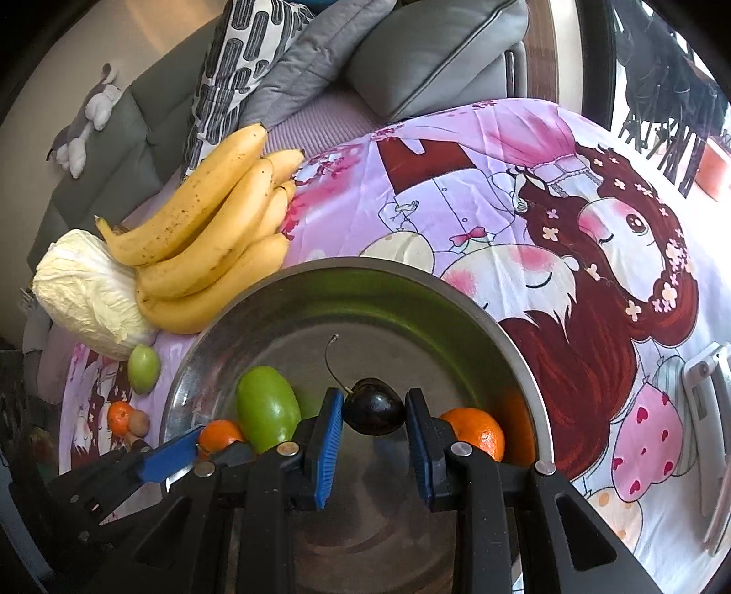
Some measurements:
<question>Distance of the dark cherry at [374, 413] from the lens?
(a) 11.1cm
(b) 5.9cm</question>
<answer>(a) 11.1cm</answer>
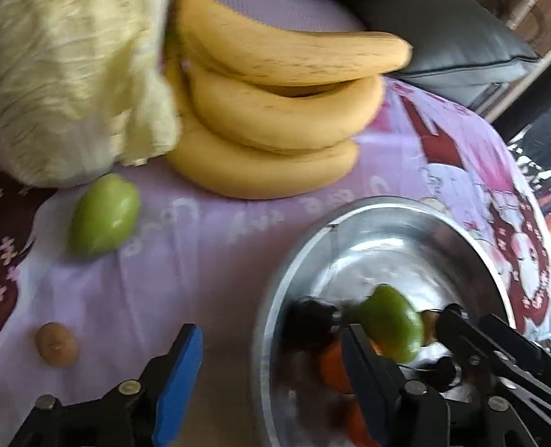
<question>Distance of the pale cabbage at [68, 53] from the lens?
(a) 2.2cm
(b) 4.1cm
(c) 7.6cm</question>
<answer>(c) 7.6cm</answer>
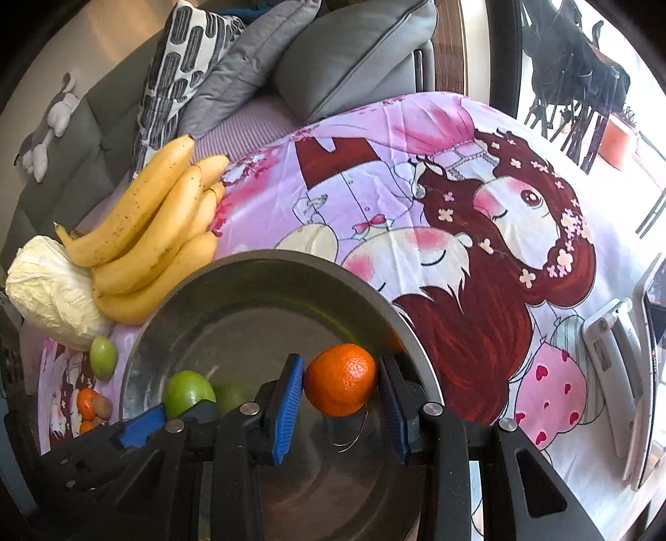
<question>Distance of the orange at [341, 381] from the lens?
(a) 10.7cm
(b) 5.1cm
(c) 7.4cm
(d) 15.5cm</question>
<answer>(a) 10.7cm</answer>
